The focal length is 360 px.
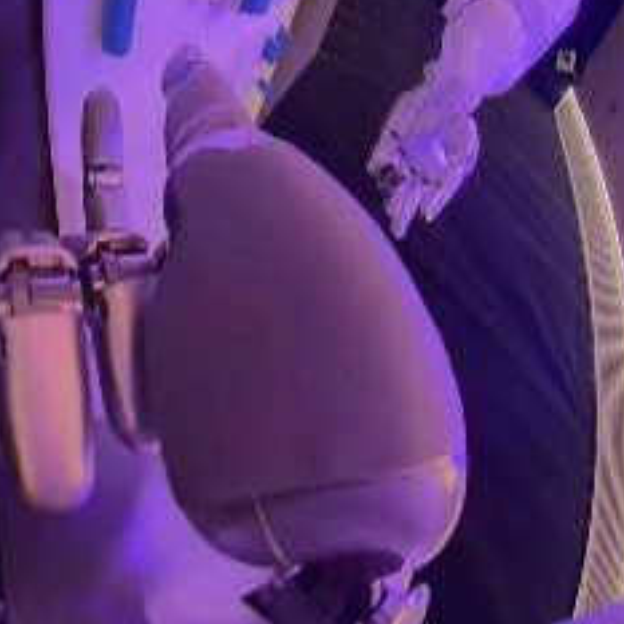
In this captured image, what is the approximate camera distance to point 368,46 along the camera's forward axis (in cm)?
159.1

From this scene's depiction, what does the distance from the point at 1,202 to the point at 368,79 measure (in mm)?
1686

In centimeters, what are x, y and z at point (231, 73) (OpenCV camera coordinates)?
(-6.9, -18.0, 30.5)

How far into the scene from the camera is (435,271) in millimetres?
1339

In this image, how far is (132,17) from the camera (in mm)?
113

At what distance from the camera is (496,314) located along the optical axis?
1.444 meters

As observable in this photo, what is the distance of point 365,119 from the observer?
1437mm

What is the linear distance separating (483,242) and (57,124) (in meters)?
1.657

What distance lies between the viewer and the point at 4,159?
4.18 inches

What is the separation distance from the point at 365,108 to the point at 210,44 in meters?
1.368

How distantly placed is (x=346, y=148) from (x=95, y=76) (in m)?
1.283

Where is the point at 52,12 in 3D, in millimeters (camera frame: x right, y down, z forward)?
(-92, -88, 88)

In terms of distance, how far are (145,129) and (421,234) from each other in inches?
50.26

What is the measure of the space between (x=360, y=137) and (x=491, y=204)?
0.740m

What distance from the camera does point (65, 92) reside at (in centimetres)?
11.9

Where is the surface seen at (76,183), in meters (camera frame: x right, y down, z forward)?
(-0.130, -0.054, 0.166)

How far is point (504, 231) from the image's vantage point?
1642 mm

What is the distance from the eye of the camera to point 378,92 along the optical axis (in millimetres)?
1541
